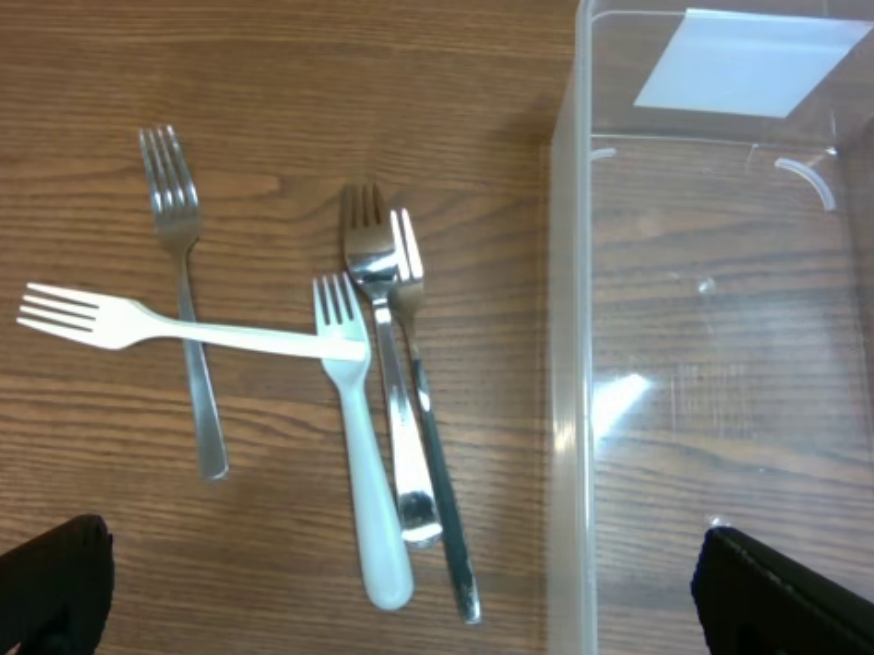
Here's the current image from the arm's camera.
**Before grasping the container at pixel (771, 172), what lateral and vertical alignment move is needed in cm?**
right 20.3 / up 0.8

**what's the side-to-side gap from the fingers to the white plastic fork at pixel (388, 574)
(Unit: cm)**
left 0.8

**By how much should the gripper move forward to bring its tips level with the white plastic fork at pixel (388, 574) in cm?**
12.9

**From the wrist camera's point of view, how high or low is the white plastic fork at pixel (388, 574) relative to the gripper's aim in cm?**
down 14.9

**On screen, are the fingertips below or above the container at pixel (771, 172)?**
below

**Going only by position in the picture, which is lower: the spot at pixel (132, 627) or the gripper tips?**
the spot at pixel (132, 627)

